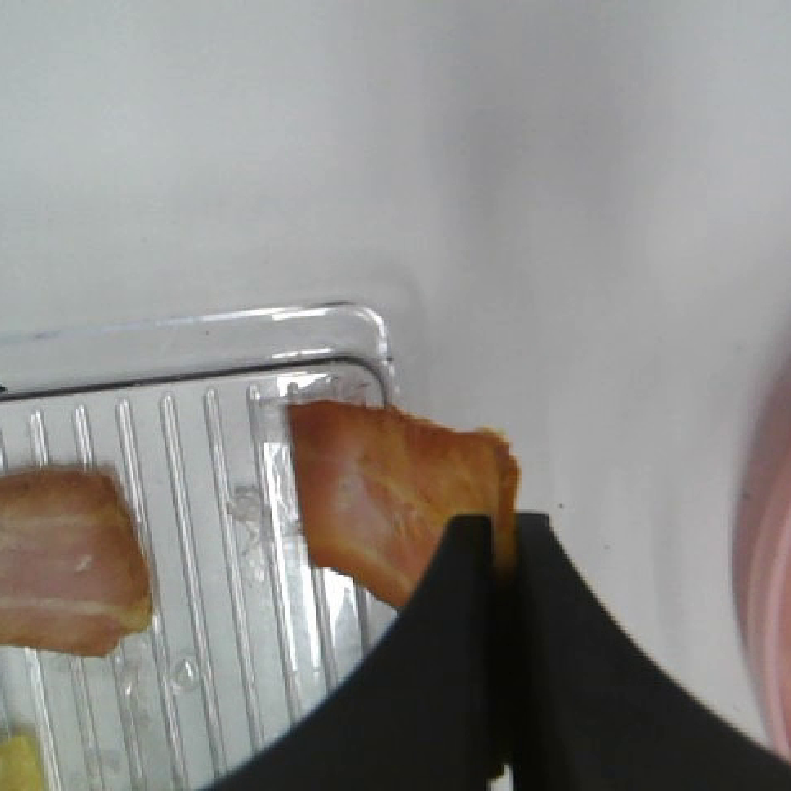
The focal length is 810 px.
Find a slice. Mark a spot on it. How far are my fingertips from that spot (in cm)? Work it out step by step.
Where the fingertips would meet: at (492, 572), depth: about 12.1 cm
Slice: at (58, 572), depth: about 21.2 cm
Forward = object depth - fingertip depth = 21.2 - 12.1 = 9.1 cm
Right of the fingertips: about -11.2 cm
Down from the fingertips: about 2.4 cm
Straight-line distance = sqrt(forward^2 + right^2 + down^2) = sqrt(9.1^2 + (-11.2)^2 + 2.4^2) = 14.6 cm
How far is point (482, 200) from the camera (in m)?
0.22
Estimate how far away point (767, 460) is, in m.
0.23
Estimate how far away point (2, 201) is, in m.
0.20
